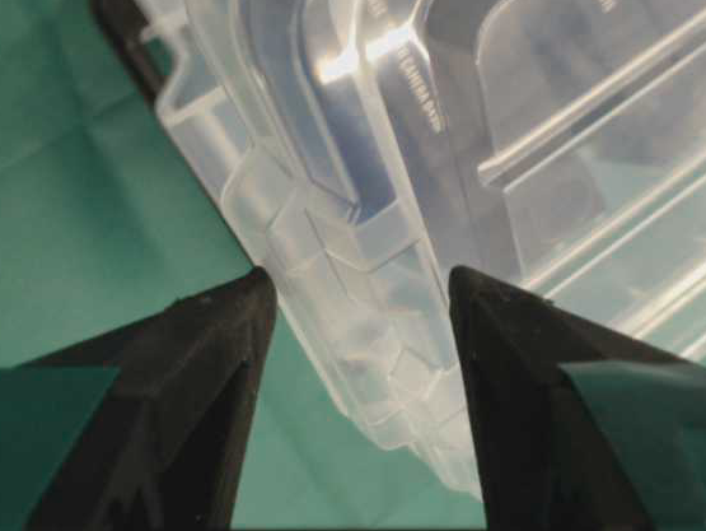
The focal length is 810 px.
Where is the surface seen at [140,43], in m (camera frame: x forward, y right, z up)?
(0.258, -0.068, 0.071)

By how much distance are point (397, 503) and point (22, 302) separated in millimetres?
215

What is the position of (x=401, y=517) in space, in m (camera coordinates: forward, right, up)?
(0.431, 0.026, -0.133)

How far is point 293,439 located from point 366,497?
0.179 ft

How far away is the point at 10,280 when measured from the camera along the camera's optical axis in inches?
13.26

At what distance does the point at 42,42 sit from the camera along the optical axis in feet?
1.075

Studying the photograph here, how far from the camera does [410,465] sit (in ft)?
1.398

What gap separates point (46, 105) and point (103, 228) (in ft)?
0.184

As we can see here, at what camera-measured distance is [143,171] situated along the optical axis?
351 mm

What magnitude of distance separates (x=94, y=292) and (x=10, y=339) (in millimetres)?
39

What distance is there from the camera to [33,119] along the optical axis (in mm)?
331

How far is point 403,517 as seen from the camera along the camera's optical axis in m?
0.431

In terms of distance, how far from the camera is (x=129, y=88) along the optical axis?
1.126ft

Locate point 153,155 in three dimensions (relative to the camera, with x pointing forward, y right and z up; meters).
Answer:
(0.352, -0.087, 0.048)

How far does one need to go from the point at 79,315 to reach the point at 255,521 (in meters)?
0.136

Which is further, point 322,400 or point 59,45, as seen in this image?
point 322,400

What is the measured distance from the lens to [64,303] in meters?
0.347

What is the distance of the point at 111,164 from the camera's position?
34.5cm

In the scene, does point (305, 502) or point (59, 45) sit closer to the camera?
point (59, 45)
